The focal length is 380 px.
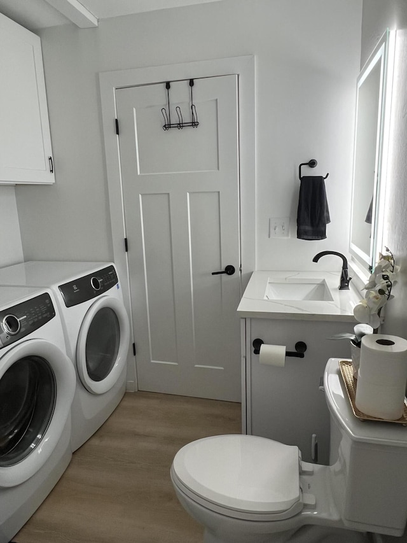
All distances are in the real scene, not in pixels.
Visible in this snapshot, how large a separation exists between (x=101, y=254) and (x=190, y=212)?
712 millimetres

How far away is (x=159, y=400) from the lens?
2633 mm

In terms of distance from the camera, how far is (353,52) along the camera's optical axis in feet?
6.73

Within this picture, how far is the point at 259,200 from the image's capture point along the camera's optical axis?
7.66 ft

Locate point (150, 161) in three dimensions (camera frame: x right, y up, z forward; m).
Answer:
(-0.34, 0.70, 2.41)

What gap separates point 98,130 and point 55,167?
0.41 metres

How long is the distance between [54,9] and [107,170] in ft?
3.04

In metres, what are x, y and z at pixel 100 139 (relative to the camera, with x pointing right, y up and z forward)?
(-0.67, 0.86, 2.48)

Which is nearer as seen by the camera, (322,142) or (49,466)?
(49,466)

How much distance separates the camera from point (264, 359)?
1.61 meters

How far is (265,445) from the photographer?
139 centimetres

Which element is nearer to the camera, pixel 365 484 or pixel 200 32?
pixel 365 484

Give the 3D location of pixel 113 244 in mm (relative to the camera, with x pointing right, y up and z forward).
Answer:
(-611, 186, 2584)

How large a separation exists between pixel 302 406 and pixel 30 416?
48.8 inches

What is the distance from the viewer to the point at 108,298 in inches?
89.7

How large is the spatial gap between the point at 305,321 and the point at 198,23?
1.81 m

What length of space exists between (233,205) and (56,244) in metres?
1.30

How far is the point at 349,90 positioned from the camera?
6.88 ft

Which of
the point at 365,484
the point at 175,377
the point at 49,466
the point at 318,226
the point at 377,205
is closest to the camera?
the point at 365,484

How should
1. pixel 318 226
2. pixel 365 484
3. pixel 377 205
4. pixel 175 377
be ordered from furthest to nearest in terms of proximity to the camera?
1. pixel 175 377
2. pixel 318 226
3. pixel 377 205
4. pixel 365 484

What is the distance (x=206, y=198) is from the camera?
238 centimetres

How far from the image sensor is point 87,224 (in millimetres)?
2623

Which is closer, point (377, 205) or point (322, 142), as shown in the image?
point (377, 205)
